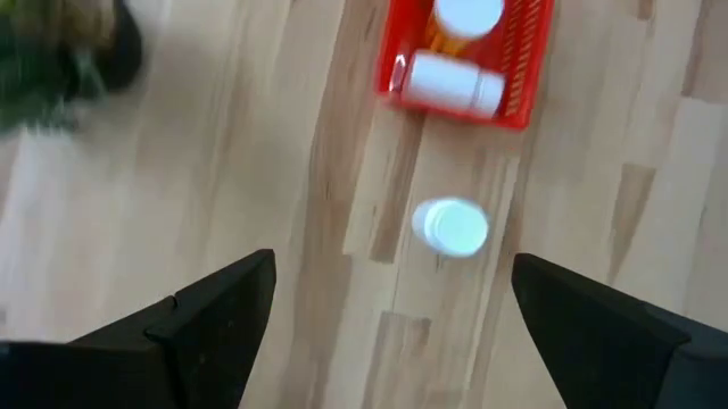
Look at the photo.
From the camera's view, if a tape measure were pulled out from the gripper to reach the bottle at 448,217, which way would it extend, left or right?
right
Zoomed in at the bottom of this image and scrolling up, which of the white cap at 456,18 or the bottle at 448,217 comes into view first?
the bottle
